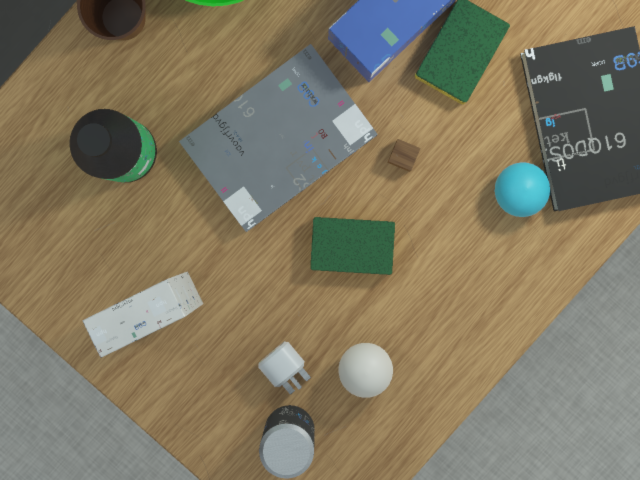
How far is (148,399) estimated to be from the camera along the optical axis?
1.379 metres

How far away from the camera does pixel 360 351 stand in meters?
1.331

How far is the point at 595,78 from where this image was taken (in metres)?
1.344

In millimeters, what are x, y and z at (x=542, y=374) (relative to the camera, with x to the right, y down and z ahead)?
(395, 239, 2300)

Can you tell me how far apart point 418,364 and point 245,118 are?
0.318 metres

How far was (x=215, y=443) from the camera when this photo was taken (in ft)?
4.525

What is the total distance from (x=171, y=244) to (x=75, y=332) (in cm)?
13.9

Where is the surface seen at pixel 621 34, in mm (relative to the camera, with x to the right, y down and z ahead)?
(313, -213, 1343)

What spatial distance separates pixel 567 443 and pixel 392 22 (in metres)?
1.218

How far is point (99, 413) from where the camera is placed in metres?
2.301

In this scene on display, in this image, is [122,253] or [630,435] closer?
[122,253]

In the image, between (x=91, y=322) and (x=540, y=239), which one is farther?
(x=540, y=239)

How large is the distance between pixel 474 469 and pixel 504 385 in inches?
6.25

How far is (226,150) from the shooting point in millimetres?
1350

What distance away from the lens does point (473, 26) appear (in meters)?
1.344

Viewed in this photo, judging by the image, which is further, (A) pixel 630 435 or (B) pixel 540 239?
(A) pixel 630 435

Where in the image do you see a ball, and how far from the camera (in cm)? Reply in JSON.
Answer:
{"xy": [522, 189], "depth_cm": 131.8}

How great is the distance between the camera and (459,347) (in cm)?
137.7
